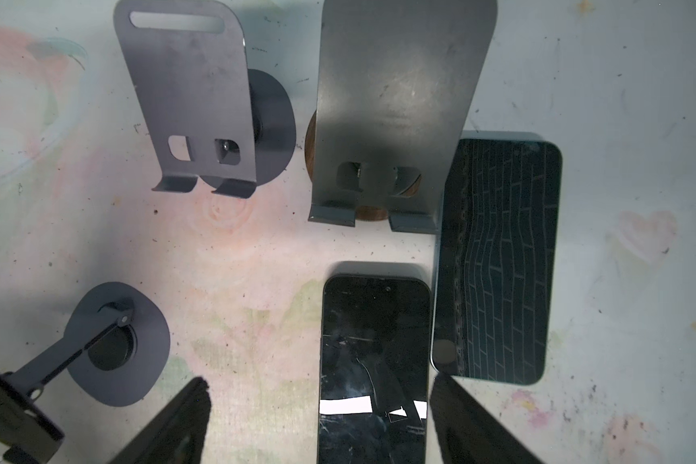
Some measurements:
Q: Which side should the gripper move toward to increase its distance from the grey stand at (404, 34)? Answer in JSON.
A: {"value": "left"}
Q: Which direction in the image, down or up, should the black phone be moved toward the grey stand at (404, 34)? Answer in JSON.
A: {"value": "up"}
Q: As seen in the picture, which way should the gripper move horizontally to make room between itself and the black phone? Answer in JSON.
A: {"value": "left"}
